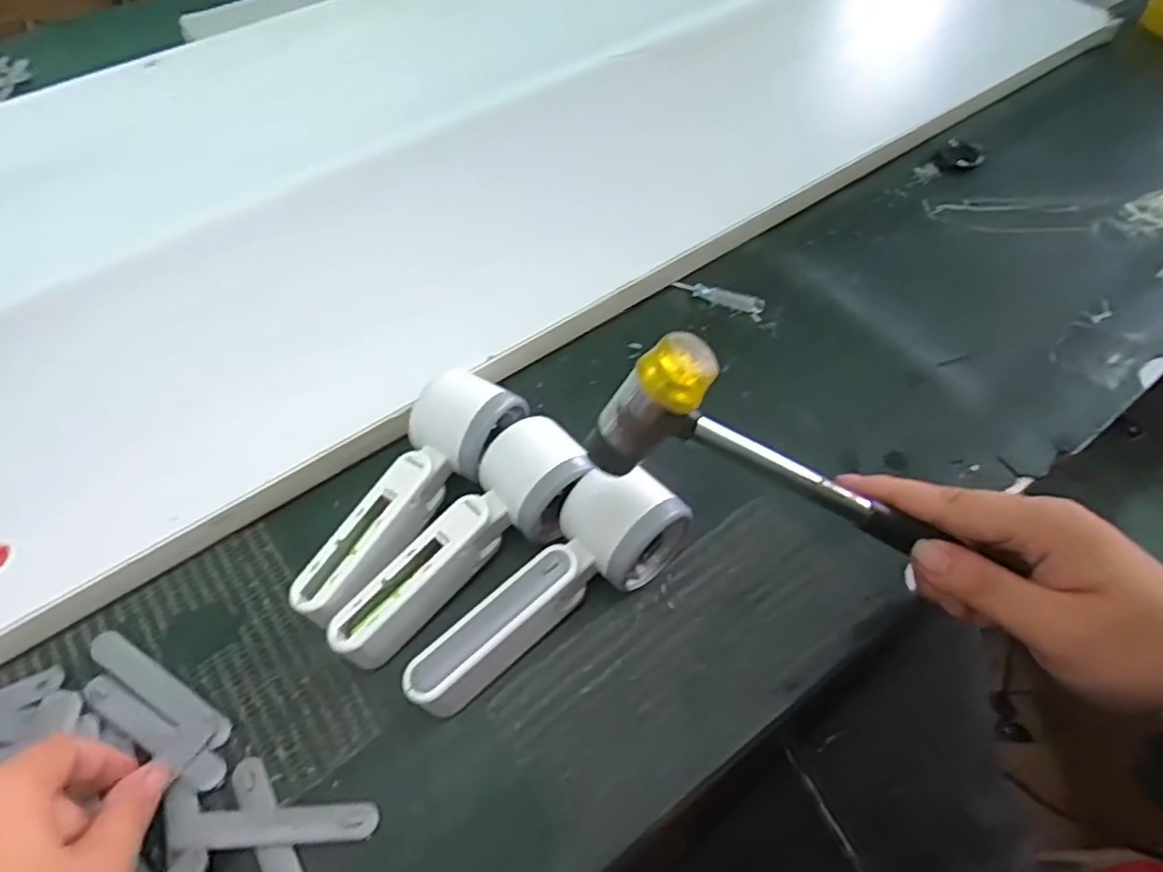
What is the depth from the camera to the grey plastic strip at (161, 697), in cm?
37.0
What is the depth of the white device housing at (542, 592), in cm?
37.1
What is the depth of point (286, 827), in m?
0.33
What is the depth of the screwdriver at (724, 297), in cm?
53.8
